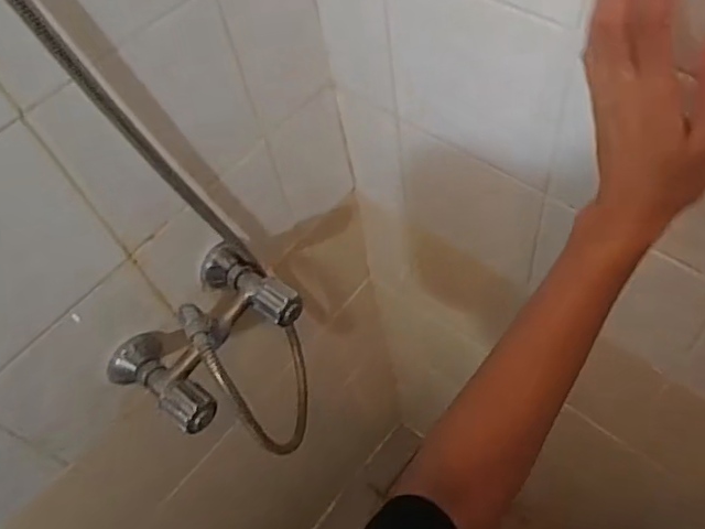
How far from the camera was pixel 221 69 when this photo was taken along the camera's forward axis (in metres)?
0.642

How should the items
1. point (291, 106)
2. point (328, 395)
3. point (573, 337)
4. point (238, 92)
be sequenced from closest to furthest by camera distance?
point (573, 337), point (238, 92), point (291, 106), point (328, 395)

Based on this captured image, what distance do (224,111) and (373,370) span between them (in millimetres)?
829

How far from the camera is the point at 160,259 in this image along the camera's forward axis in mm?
715

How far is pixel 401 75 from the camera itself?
0.680m

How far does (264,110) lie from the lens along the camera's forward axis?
0.726 m

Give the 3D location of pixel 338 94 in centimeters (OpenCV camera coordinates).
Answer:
(-1.7, -21.5, 79.7)

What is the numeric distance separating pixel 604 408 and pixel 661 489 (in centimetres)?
24.6

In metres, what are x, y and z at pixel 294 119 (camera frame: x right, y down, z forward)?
(-0.070, -0.177, 0.775)

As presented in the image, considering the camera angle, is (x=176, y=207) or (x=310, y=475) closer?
(x=176, y=207)

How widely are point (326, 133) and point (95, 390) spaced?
42.5 centimetres

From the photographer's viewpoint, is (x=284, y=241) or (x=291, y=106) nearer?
(x=291, y=106)

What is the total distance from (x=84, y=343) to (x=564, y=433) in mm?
1270

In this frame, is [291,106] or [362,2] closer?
[362,2]

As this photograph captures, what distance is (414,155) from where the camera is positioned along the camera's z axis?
77.6cm

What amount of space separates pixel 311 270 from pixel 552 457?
99.1 centimetres

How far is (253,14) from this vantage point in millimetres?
639

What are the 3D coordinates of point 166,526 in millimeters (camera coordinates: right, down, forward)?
(-295, 418, 1027)

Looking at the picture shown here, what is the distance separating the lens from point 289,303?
2.415 ft

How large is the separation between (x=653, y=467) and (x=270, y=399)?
1.054 meters

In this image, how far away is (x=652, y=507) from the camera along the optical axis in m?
1.524

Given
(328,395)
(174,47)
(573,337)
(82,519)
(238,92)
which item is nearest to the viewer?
(573,337)

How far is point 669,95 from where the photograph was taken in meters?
0.380
